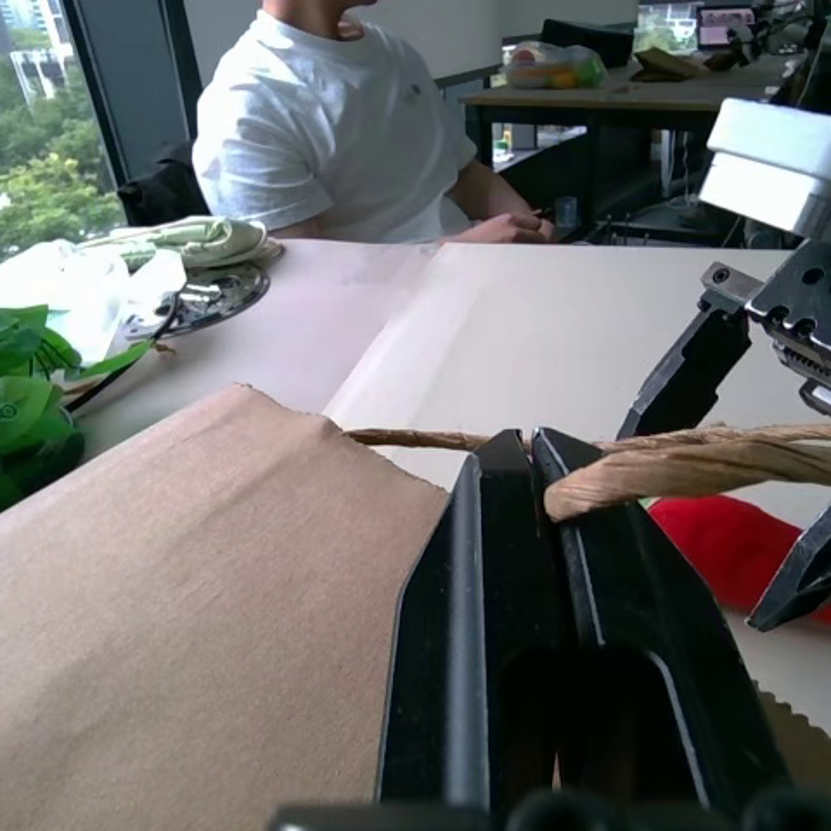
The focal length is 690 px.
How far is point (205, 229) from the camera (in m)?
0.631
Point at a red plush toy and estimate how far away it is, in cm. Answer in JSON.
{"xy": [734, 541], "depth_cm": 24.0}
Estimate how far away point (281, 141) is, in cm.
85.8
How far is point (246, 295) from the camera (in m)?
0.612
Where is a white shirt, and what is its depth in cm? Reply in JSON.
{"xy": [314, 125], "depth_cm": 87.2}
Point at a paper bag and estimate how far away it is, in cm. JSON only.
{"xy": [156, 641], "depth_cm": 15.0}
